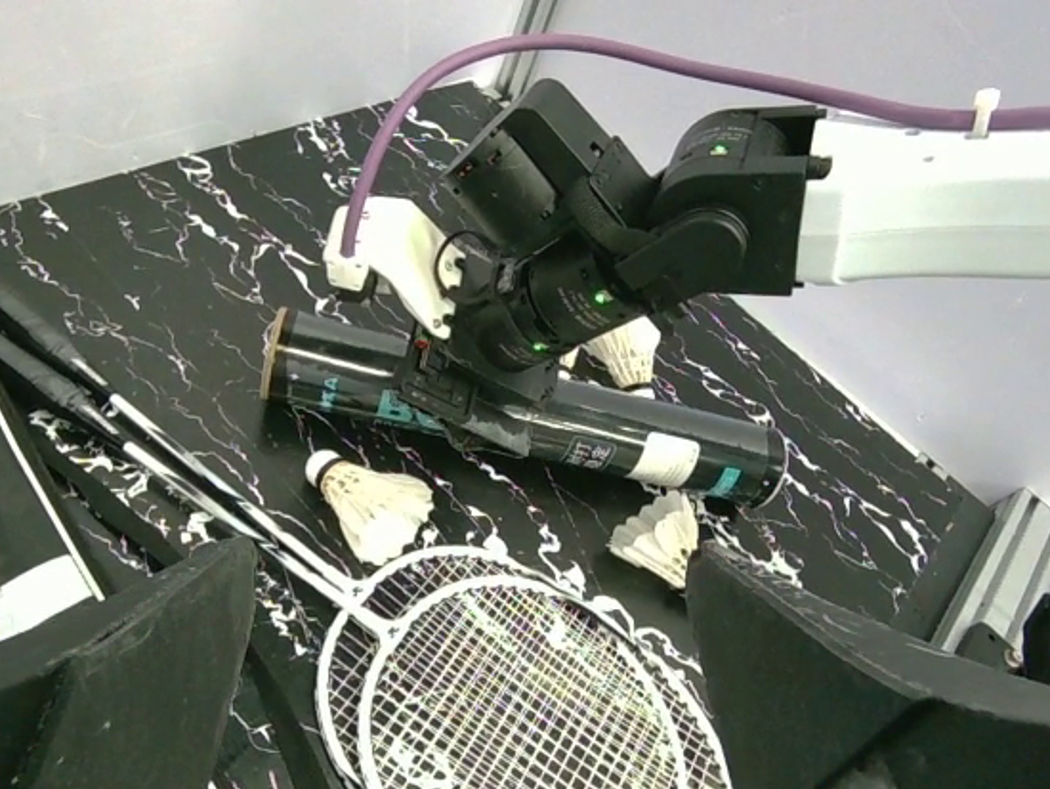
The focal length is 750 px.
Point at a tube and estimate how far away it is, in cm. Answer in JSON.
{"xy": [325, 363], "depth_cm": 49.8}
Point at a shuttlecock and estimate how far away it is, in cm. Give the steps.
Pixel: (380, 507)
Edges: (350, 547), (373, 472)
Size in the image = √((373 − 350)² + (547 − 472)²) = 78 px
True size ≈ 5.0 cm
Depth = focal length × true size ÷ size in the image = 750 × 5.0 ÷ 78 = 48.1 cm
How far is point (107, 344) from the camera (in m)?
0.526
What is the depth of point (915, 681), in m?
0.080
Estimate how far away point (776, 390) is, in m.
0.717
